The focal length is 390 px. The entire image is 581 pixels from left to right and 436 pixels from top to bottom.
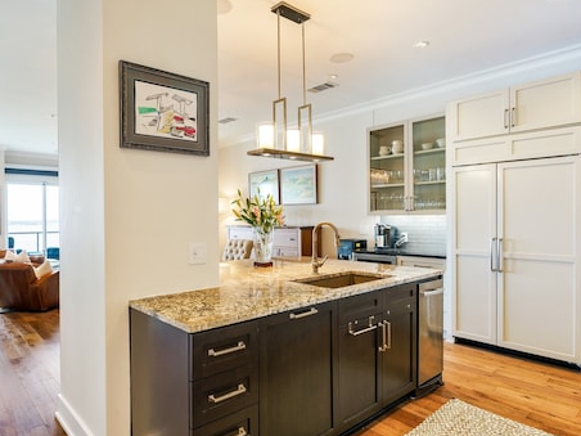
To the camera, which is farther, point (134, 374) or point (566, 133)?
point (566, 133)

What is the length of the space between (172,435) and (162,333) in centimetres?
43

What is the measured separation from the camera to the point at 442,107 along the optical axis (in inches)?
186

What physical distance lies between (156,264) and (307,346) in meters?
0.94

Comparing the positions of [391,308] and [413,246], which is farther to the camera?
[413,246]

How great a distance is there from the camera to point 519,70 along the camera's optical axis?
13.7 feet

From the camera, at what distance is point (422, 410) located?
2835 millimetres

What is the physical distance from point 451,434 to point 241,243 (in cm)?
424

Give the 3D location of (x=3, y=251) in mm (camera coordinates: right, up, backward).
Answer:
(-5401, -629, -6843)

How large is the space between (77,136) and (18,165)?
8.05 m

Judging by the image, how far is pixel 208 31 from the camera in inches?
91.3

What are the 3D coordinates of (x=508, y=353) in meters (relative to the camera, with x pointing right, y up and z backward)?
(2.11, -1.32, -4.00)

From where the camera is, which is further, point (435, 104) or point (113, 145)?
point (435, 104)

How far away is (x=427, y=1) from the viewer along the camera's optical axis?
288cm

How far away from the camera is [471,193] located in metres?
4.11

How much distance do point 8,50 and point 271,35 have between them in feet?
7.85

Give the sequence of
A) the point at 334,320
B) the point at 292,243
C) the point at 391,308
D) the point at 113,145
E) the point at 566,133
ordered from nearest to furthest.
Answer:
the point at 113,145 → the point at 334,320 → the point at 391,308 → the point at 566,133 → the point at 292,243

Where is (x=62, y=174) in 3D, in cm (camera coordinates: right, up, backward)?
(-150, 29, -243)

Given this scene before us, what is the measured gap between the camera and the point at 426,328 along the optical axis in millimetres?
3055

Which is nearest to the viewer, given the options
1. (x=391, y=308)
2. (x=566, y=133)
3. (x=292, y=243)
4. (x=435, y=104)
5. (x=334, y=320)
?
(x=334, y=320)

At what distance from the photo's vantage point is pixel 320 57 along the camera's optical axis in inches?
149

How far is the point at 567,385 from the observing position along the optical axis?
334 centimetres

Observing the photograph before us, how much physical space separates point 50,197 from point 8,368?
6905mm
